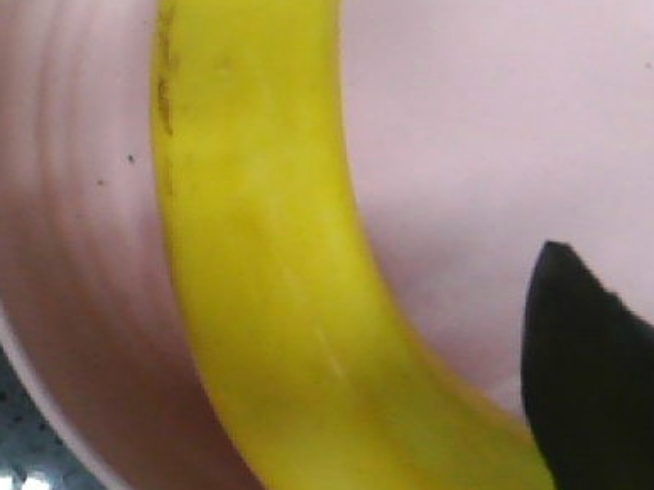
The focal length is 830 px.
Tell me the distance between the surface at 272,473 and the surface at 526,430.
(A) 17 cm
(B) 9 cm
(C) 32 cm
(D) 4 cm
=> D
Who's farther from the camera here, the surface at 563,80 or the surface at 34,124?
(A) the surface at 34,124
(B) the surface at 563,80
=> B
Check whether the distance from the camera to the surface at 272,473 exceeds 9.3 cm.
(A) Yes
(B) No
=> A
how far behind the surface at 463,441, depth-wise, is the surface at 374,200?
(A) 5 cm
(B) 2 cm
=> A
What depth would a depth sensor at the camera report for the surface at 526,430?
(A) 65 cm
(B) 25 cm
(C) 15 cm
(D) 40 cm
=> C
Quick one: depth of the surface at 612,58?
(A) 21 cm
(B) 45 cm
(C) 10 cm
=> A
